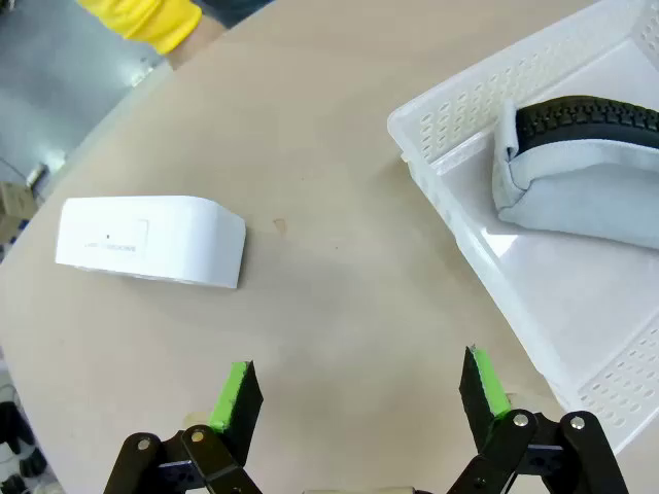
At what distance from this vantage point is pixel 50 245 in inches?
12.40

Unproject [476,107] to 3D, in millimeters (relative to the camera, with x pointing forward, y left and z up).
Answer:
(206, -90, 90)

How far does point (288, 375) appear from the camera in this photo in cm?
24.9

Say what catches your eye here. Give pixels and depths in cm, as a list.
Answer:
- small white box [149, 242]: 20.1 cm
- basket [463, 114]: 20.7 cm

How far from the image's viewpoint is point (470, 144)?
0.792 ft

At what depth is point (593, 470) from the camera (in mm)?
62

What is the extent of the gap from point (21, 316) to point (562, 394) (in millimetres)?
494

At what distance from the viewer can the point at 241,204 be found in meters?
0.27

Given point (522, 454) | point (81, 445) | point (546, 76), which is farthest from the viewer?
point (81, 445)

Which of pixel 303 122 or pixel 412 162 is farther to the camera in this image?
pixel 303 122

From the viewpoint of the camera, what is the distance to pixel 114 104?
1.47 metres

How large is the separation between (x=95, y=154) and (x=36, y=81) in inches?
53.99

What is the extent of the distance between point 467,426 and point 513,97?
0.743 feet

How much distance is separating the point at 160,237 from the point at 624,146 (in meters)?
0.25

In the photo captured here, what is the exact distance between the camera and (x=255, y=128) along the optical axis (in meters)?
0.28

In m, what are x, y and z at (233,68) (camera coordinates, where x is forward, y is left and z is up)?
(0.295, 0.086, 0.164)

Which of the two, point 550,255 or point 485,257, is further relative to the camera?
point 550,255

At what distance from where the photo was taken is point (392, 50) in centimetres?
26.7
